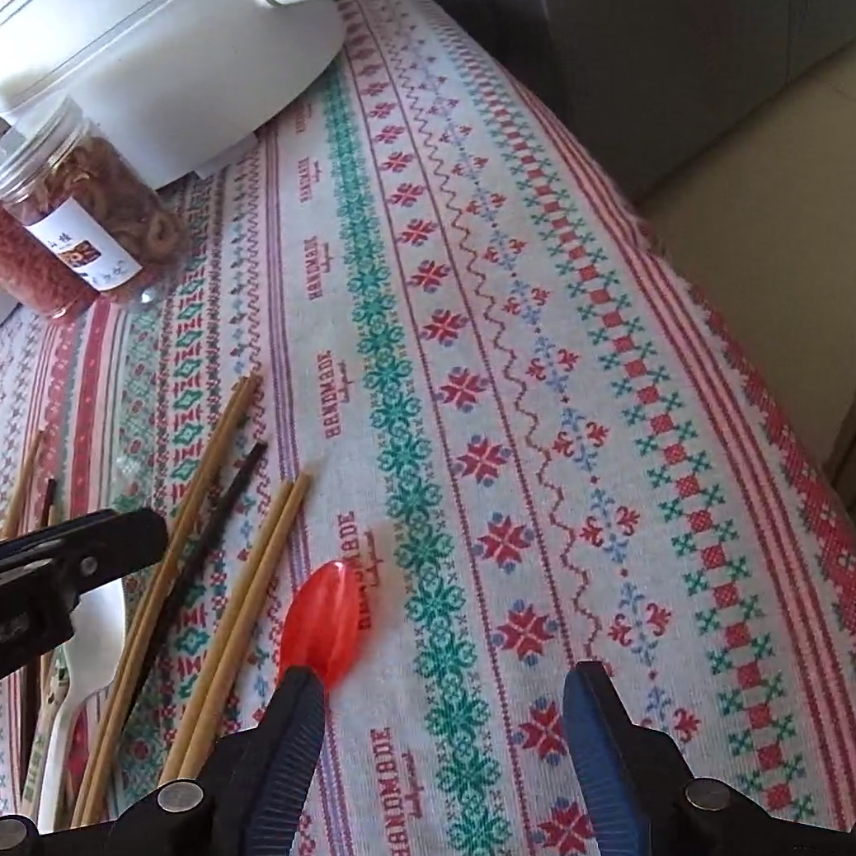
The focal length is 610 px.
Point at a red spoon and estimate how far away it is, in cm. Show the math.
Location: (325, 610)
Edge pixels: (288, 606), (364, 636)
Apparent size = sqrt((364 - 288)^2 + (636 - 606)^2) = 82 px
Actual size ≈ 2.5 cm
Distance = focal length * actual size / apparent size = 610 * 2.5 / 82 = 18.6 cm
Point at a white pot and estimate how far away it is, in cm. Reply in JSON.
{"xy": [148, 58], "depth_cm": 21.5}
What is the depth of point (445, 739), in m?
0.16
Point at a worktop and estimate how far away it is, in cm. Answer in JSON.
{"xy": [527, 305], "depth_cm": 20.7}
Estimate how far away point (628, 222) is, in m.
0.21
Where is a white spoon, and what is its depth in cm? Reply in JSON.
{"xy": [86, 668], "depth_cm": 20.0}
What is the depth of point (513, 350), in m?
0.20
